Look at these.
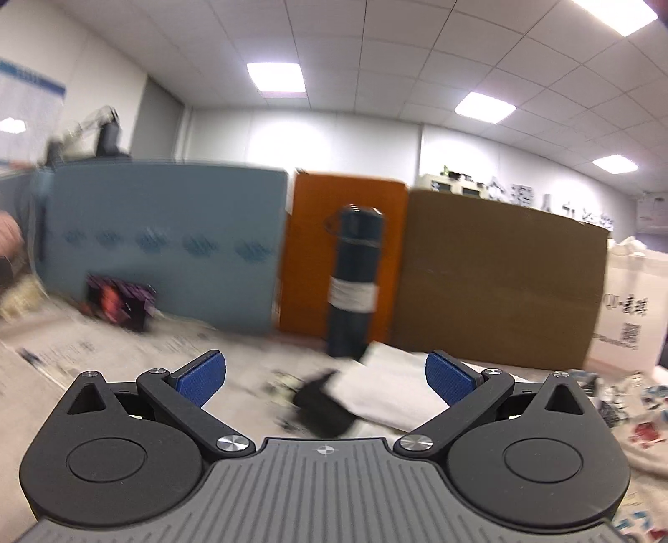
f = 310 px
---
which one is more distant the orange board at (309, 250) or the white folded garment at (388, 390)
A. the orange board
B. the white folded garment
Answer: A. the orange board
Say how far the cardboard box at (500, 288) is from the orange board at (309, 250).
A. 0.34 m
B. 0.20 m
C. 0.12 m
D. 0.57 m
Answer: A. 0.34 m
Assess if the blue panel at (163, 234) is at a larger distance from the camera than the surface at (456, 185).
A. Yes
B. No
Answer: B. No
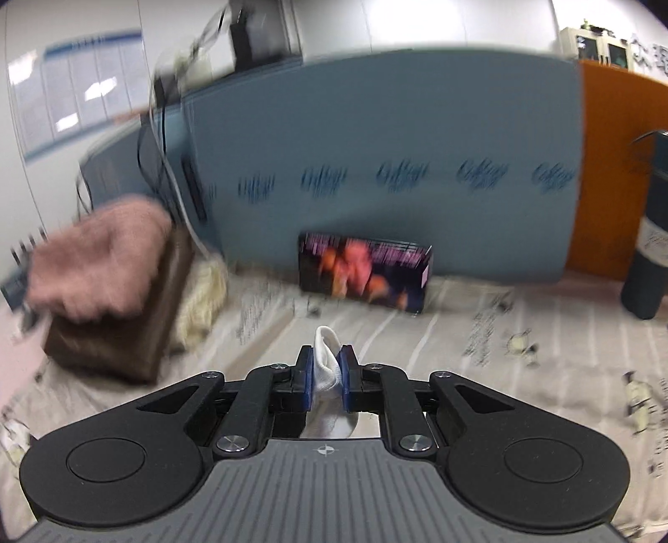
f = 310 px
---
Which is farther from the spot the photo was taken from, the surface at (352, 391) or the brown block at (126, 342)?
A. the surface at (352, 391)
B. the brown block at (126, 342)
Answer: B. the brown block at (126, 342)
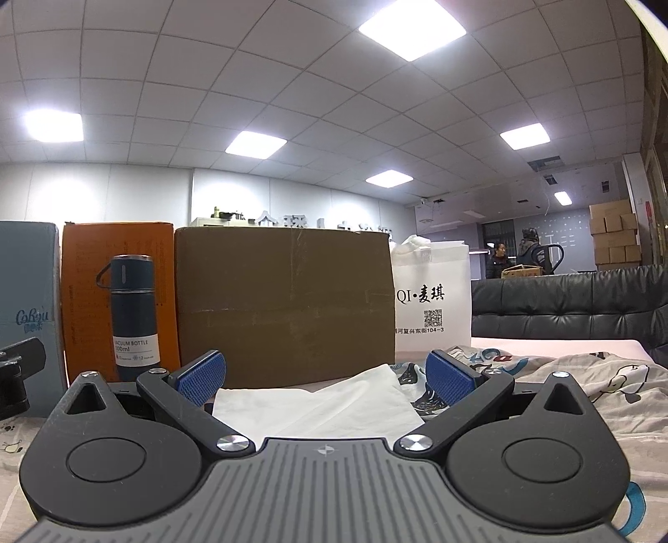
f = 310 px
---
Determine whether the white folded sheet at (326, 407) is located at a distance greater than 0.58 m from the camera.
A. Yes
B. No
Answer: B. No
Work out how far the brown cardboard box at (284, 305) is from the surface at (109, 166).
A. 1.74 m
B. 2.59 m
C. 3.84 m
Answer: C. 3.84 m
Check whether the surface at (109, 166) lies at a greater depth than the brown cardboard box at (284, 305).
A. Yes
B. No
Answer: A. Yes
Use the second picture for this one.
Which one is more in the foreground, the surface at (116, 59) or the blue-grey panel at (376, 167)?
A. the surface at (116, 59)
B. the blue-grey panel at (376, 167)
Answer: B. the blue-grey panel at (376, 167)
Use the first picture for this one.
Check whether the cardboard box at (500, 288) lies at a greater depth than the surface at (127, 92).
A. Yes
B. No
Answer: B. No
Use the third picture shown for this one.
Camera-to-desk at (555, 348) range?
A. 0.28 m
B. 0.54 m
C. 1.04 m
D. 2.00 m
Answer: B. 0.54 m
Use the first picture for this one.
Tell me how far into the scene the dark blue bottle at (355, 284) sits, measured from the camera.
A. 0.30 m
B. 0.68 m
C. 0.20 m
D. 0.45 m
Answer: D. 0.45 m
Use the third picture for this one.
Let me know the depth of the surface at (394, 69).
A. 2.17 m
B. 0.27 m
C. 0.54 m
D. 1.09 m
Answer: A. 2.17 m
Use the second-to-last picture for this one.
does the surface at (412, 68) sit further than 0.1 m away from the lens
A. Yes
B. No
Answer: A. Yes
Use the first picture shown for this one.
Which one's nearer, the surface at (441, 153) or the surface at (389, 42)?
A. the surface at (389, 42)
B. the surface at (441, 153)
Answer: A. the surface at (389, 42)
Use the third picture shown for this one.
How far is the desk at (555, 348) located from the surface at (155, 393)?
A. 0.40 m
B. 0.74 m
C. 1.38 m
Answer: B. 0.74 m
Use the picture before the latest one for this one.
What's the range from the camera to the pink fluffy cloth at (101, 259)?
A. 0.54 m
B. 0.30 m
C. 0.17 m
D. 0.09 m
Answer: B. 0.30 m
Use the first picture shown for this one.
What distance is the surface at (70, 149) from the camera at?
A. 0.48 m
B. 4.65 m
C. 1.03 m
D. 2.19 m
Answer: A. 0.48 m
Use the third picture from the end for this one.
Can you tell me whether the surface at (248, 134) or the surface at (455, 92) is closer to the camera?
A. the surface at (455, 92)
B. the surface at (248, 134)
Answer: A. the surface at (455, 92)
